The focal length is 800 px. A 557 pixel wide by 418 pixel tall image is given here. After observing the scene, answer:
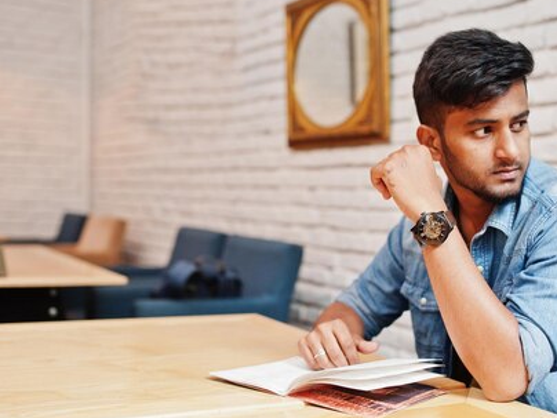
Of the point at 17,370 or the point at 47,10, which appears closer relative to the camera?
the point at 17,370

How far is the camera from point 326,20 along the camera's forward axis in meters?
3.49

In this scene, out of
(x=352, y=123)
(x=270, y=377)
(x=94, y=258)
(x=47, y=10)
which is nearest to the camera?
(x=270, y=377)

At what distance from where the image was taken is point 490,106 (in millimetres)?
1425

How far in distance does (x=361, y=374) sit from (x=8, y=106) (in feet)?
21.3

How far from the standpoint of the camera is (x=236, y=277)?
3.35m

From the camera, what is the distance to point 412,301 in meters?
1.66

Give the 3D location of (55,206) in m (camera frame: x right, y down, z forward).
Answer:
(-2.00, -0.02, 7.25)

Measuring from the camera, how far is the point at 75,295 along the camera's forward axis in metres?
4.56

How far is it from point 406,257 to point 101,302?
7.60 ft

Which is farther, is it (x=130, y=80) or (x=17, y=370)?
(x=130, y=80)

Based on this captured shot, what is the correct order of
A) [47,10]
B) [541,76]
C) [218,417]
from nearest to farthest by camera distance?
[218,417], [541,76], [47,10]

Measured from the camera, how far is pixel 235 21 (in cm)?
441

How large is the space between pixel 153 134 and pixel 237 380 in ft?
14.1

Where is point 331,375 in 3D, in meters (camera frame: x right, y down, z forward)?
(0.08, 0.25, 1.20)

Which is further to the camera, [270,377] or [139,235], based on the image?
[139,235]

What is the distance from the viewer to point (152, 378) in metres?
1.34

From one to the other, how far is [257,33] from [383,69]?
4.11 feet

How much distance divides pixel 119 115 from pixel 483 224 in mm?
5005

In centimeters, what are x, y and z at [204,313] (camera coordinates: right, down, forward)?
(-29, 41, 311)

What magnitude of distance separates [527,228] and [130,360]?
766 millimetres

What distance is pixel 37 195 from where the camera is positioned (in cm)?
719

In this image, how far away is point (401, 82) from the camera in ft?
9.95
